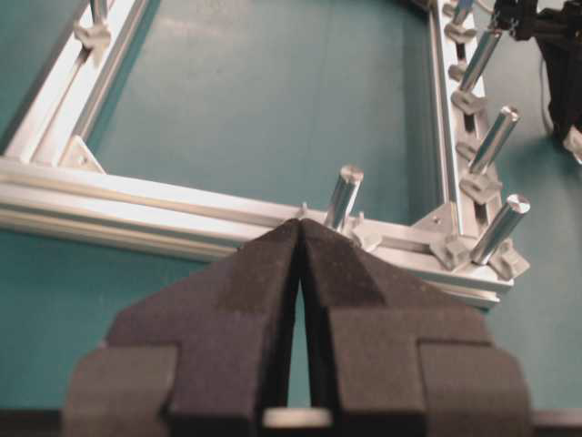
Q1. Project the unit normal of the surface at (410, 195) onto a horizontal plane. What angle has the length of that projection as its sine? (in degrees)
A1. 0 degrees

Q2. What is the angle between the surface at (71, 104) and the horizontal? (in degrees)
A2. 13 degrees

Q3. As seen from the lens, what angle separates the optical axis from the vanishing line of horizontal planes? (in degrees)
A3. 52 degrees

